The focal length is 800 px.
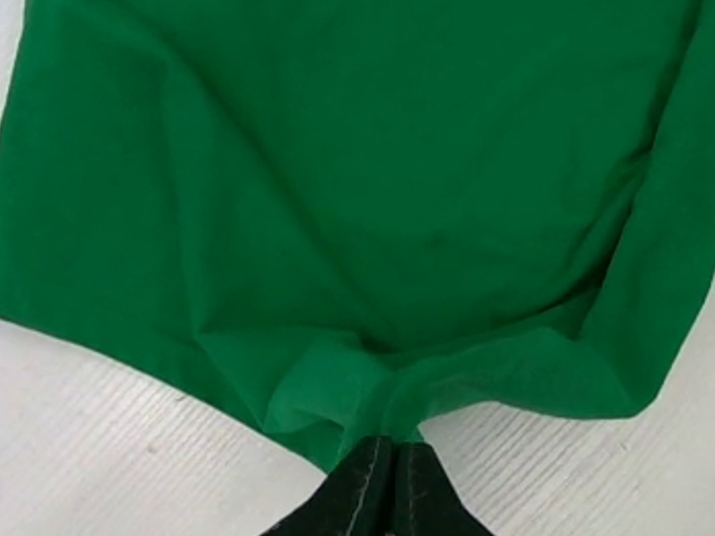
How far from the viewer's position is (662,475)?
32.1 cm

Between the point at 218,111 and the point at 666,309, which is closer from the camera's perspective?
the point at 666,309

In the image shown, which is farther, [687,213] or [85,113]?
[85,113]

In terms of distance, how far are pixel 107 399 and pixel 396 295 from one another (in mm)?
125

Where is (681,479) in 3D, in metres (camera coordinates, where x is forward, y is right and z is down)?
(0.321, 0.137, 0.089)

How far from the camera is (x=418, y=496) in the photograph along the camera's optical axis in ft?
0.355

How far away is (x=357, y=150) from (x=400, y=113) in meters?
0.023

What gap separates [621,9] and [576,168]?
0.067 metres

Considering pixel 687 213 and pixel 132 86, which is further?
pixel 132 86

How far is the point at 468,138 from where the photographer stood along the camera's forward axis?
1.082 ft

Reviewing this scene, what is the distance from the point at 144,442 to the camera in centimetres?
33.0

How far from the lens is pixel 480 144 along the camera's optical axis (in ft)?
1.080

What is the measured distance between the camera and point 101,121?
0.334 m

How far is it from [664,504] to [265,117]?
23.0 cm

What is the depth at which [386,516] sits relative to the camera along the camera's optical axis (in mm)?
110

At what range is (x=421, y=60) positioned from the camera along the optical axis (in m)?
0.332

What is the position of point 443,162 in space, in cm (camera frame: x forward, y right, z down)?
(33.0, 3.5, -4.2)
